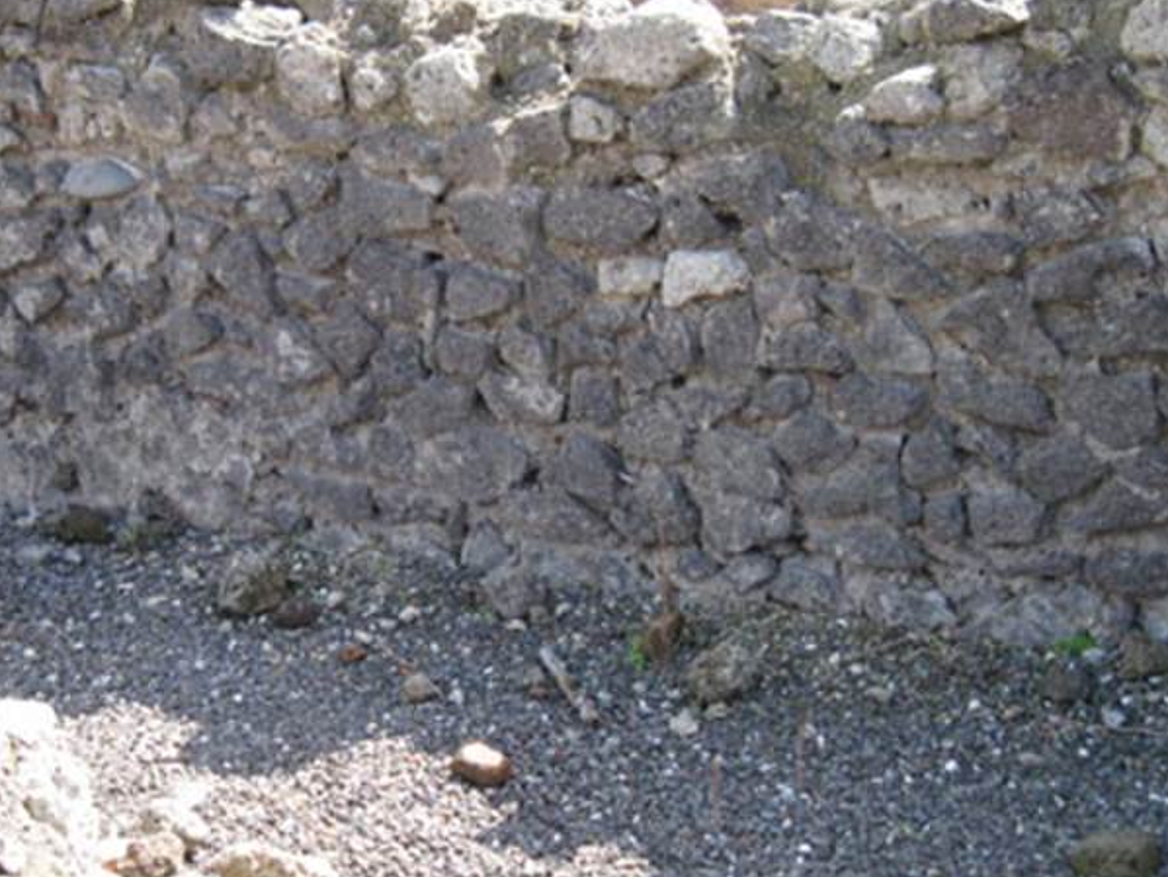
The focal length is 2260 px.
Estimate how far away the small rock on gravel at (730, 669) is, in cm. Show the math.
Endpoints: (685, 672), (764, 672)
Physical size ≈ 16.6 cm
Size in pixels = 764 - 685 = 79 px
Distance = focal length · physical size / size in pixels = 2260 · 16.6 / 79 = 474.9 cm
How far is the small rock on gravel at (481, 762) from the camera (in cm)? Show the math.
Endpoints: (448, 766), (513, 766)
Physical size ≈ 13.0 cm
Size in pixels = 513 - 448 = 65 px
Distance = focal length · physical size / size in pixels = 2260 · 13.0 / 65 = 452.0 cm
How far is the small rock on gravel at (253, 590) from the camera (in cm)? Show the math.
Endpoints: (215, 585), (292, 585)
Physical size ≈ 18.5 cm
Size in pixels = 292 - 215 = 77 px
Distance = focal length · physical size / size in pixels = 2260 · 18.5 / 77 = 543.0 cm
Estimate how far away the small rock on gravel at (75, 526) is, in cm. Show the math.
Endpoints: (44, 524), (114, 524)
Physical size ≈ 18.2 cm
Size in pixels = 114 - 44 = 70 px
Distance = focal length · physical size / size in pixels = 2260 · 18.2 / 70 = 587.6 cm
